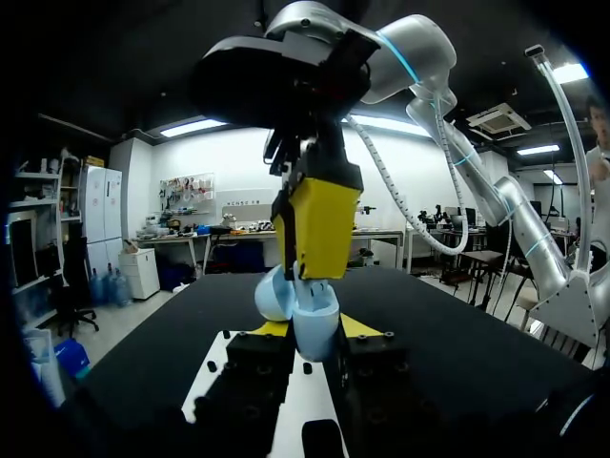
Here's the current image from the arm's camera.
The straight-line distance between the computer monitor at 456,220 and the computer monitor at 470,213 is 1.189 m.
